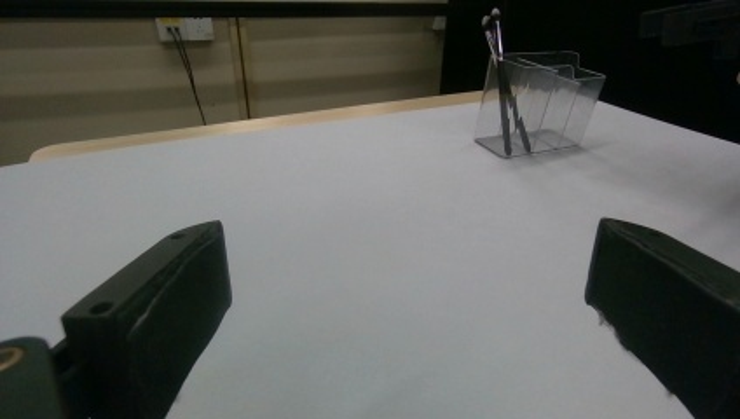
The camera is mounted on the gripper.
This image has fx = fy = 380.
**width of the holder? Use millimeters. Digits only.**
132

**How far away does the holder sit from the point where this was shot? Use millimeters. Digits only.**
395

